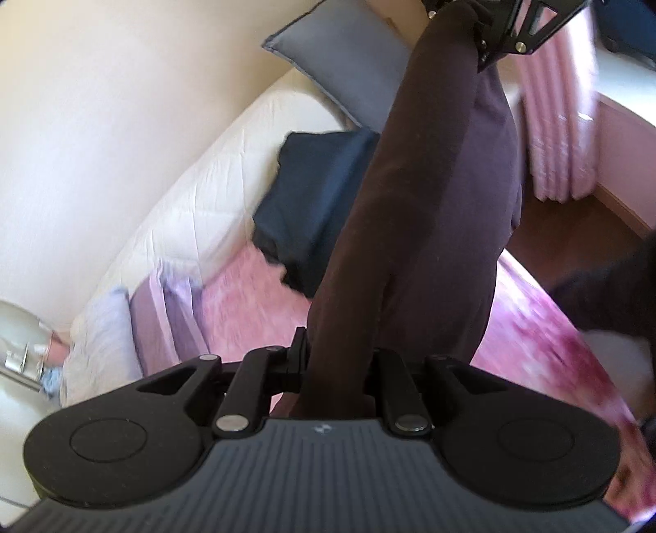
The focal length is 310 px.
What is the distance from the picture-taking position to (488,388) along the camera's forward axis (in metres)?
0.074

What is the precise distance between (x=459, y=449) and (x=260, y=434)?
0.042 meters

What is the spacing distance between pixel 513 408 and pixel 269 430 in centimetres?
5.9

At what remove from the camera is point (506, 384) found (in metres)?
0.071

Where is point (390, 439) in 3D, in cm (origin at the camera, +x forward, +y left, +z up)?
(5.6, -1.4, -3.6)

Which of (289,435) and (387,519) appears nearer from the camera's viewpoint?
(387,519)

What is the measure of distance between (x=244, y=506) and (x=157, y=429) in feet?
0.094

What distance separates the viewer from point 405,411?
2.55 inches

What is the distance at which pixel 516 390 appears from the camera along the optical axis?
0.212 feet

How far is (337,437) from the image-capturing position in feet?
0.189

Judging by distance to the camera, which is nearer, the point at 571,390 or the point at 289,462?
the point at 289,462

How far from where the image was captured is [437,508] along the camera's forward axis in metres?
0.036

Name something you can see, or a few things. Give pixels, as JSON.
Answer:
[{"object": "grey-blue pillow", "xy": [340, 62]}, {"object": "cream wall", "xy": [103, 103]}, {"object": "pink fluffy bedspread", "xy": [254, 295]}]

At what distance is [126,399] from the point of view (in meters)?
0.061

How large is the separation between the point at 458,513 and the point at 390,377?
0.162 ft

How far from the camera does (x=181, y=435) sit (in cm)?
5.3

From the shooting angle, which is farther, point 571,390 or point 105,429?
point 571,390

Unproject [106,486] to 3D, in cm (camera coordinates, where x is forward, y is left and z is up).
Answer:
(3.4, 4.0, -4.0)
